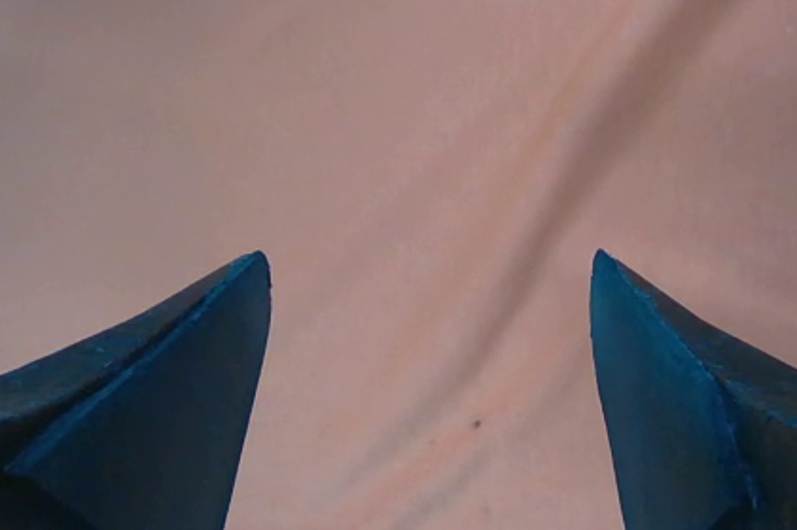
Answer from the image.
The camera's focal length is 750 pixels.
From the tips of the fingers, how far forward along the approach axis is the cloth @ x=426, y=16, in meters? Approximately 0.140 m.
